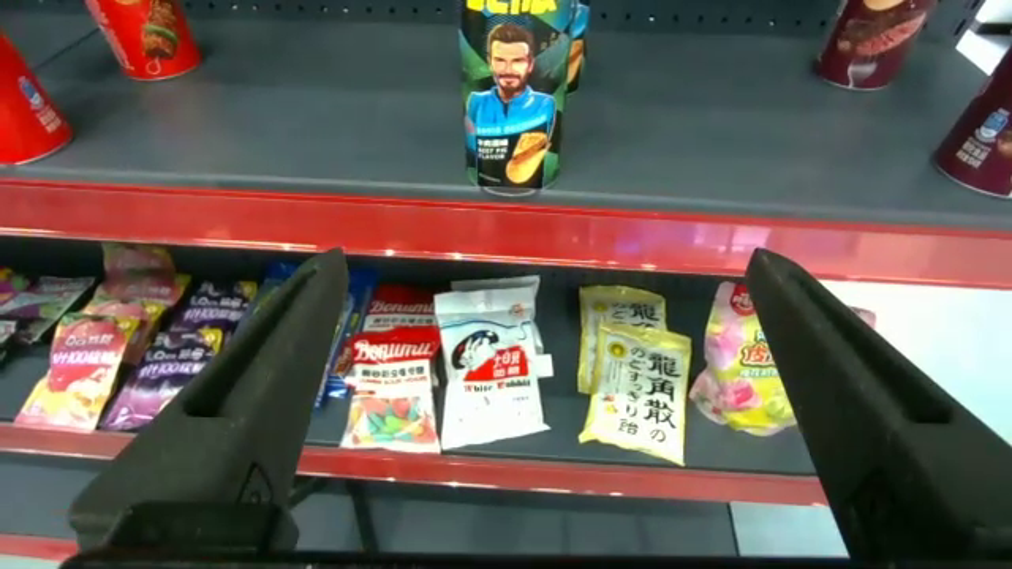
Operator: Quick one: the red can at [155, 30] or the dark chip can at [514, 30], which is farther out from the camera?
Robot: red can
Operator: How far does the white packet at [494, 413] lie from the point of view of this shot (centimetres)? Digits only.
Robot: 68.7
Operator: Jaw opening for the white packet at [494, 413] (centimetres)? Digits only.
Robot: 11.8
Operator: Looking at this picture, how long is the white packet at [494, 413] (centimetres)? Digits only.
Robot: 21.0
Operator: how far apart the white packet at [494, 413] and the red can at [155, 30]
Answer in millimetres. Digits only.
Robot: 536
